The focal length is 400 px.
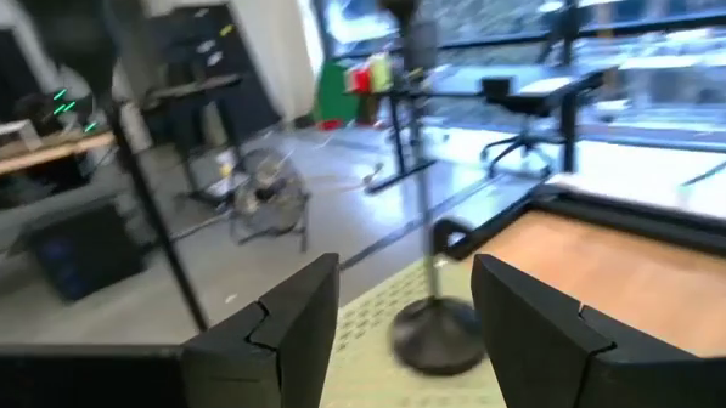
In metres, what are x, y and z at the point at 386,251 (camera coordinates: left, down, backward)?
(-0.135, 0.277, -2.280)

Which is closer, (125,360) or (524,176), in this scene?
(125,360)

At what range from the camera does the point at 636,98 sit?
2.939 meters

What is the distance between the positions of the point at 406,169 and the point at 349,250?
47.89 inches

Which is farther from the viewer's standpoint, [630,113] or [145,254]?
[630,113]

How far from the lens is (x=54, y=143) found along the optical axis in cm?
240.2

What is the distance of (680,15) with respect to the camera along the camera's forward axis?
2611 mm

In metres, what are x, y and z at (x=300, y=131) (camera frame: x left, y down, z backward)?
(0.824, -0.965, -5.259)

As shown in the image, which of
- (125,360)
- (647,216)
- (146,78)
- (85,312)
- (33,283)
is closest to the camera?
(125,360)

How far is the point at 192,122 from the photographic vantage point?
4.715m

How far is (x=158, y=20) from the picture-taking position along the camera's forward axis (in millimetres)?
2810

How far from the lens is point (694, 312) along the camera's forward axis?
425 millimetres

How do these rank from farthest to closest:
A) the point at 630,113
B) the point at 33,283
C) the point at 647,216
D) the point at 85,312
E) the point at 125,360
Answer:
the point at 630,113, the point at 33,283, the point at 85,312, the point at 647,216, the point at 125,360

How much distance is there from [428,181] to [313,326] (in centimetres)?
309.6

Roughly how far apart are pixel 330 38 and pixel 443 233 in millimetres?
4945

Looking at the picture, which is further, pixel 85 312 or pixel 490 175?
pixel 490 175

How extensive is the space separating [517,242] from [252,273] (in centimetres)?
192.3

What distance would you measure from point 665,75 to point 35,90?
203.64 inches

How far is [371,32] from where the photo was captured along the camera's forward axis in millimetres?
4722

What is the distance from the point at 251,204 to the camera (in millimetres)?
2544

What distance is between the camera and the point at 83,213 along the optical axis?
2272 mm

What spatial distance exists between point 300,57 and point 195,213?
2.792 metres

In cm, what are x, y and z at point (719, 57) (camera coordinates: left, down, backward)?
(-236.2, -97.1, -254.5)
